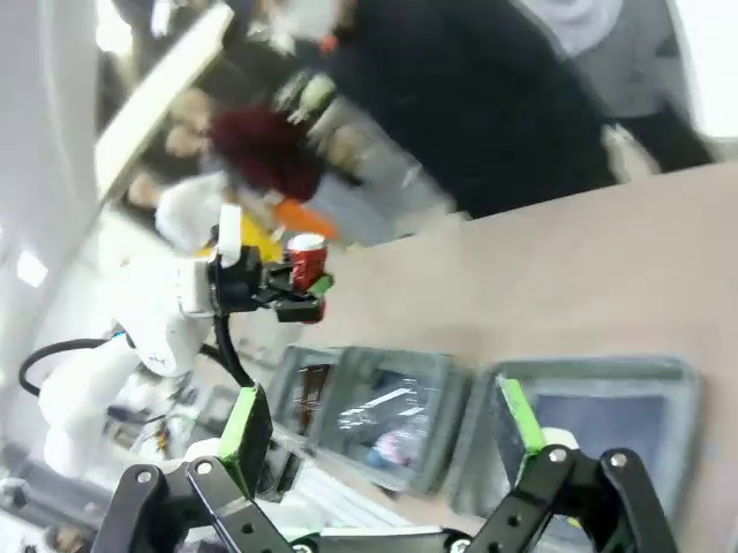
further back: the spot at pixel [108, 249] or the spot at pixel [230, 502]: The spot at pixel [108, 249].
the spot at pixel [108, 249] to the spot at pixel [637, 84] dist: 604.8 cm.
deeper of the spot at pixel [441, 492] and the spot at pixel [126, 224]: The spot at pixel [126, 224].
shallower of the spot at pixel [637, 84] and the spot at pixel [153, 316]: The spot at pixel [153, 316].
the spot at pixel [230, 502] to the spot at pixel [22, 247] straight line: 455.5 cm.
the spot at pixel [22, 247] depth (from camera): 309.9 cm.
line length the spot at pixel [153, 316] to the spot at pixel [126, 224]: 579.8 cm.
